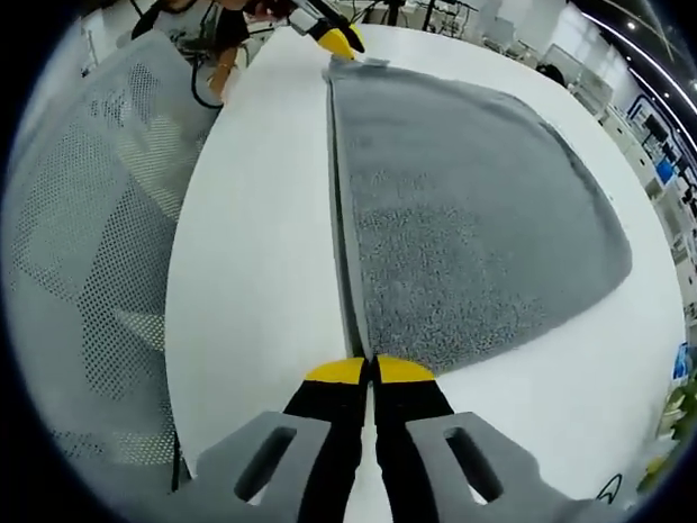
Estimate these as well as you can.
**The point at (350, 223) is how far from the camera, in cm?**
15.3

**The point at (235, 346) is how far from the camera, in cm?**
12.3

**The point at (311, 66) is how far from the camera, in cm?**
26.3

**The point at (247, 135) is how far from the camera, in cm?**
19.3

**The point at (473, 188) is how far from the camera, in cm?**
16.9

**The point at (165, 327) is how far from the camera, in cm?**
12.4

